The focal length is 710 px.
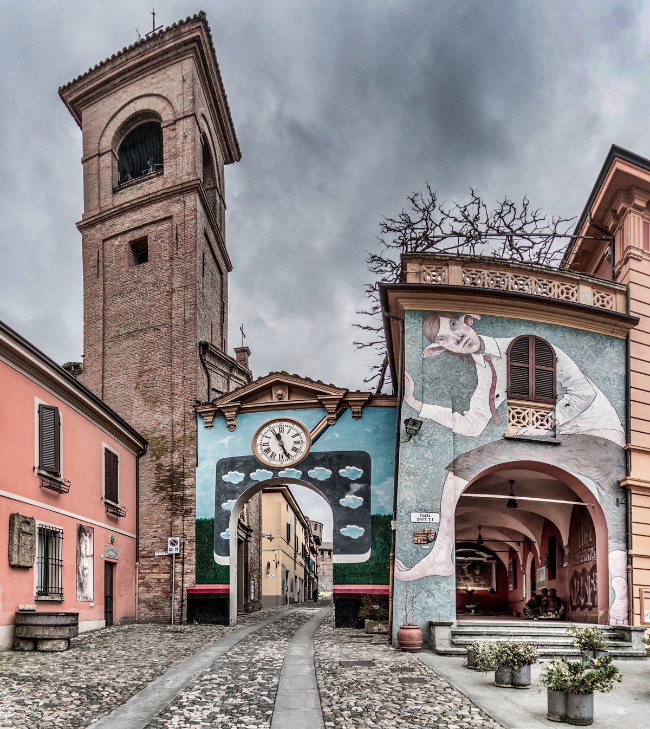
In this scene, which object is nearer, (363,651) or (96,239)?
(363,651)

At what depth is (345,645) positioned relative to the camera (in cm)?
1302

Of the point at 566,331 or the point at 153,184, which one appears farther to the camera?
the point at 153,184

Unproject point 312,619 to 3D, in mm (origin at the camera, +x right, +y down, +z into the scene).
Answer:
(-414, 8284, 22922)

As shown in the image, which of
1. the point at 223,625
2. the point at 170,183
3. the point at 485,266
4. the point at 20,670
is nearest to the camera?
the point at 20,670

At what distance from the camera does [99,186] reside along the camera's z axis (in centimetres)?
2348

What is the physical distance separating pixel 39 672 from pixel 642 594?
1062 centimetres

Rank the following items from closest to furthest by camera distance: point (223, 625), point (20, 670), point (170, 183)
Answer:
point (20, 670), point (223, 625), point (170, 183)

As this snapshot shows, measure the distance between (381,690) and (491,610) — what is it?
1649cm

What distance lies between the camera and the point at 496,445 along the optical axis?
13.6 m

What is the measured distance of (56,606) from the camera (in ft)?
46.0

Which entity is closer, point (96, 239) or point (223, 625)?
point (223, 625)

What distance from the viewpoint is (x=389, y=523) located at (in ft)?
57.3

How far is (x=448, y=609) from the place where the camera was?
12.6m

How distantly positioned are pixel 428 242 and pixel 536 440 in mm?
8713

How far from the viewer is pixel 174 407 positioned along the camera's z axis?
19.8 meters

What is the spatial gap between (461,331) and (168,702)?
8846mm

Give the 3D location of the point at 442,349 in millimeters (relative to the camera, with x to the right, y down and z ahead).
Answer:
(2298, -292, 13820)

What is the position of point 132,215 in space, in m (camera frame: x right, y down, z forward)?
(-6.10, -4.71, 22.33)

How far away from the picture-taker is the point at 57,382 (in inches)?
574

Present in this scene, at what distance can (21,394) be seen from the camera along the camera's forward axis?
43.4ft

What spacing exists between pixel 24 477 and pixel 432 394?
7.80 meters

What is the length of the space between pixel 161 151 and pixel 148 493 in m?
11.8
